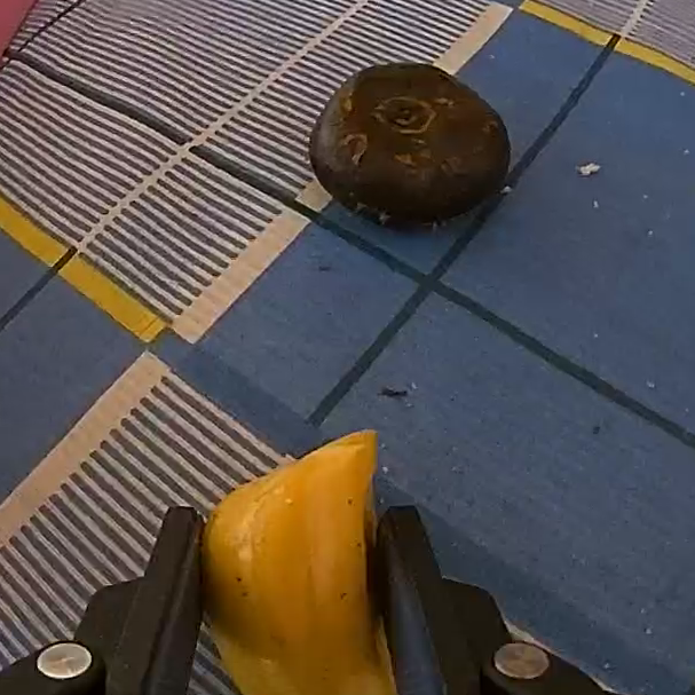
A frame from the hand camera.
Under the convention that brightness falls off with distance from the lens in a depth image, which object shows up more dimly, the dark round fruit near (410, 142) or the yellow fruit wedge? -> the dark round fruit
Compared with the dark round fruit near (410, 142), does the yellow fruit wedge need the focus ring turned more toward minimum focus? -> yes
If someone at the camera is told to take the rightmost of the two, which do they pick, the dark round fruit near (410, 142) or the yellow fruit wedge? -> the dark round fruit
If the photo were a map with north at the top, would the yellow fruit wedge be south of the dark round fruit near (410, 142)? -> yes
Which side of the dark round fruit near (410, 142) needs a block so the yellow fruit wedge can't slide sideways into it, left or right, from the camera's view? -> left
